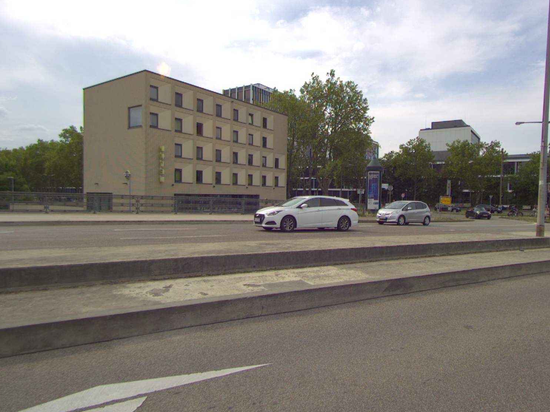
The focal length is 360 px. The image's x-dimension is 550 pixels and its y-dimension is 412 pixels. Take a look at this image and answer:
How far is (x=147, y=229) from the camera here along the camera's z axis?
1282cm

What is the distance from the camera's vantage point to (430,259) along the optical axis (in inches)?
291

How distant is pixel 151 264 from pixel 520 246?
983 cm

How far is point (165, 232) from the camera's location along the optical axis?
40.2ft

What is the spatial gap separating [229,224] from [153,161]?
25.7 m

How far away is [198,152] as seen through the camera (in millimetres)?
44797

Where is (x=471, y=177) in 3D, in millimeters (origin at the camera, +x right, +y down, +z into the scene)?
(38339, -5405, 69892)

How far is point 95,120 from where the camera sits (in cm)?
4380

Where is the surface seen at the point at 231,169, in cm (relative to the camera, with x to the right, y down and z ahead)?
(-582, -465, 4914)

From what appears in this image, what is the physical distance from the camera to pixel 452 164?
72219mm

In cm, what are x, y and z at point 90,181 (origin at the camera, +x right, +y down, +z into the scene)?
(-2222, -292, 4480)

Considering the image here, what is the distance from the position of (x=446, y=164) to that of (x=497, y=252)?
245 ft

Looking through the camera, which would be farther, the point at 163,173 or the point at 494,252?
the point at 163,173

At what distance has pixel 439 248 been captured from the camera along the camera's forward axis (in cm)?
876

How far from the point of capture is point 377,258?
739cm

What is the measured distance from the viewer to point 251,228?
14.1 metres

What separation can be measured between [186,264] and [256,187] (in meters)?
47.6

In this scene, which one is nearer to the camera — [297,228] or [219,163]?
[297,228]

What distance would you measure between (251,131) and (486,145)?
48170 millimetres

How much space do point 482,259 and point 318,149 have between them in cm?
5176

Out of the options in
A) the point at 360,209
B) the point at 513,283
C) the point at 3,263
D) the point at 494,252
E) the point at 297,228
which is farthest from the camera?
the point at 360,209

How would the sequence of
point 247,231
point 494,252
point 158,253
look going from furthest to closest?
1. point 247,231
2. point 494,252
3. point 158,253

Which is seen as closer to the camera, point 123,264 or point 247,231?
point 123,264
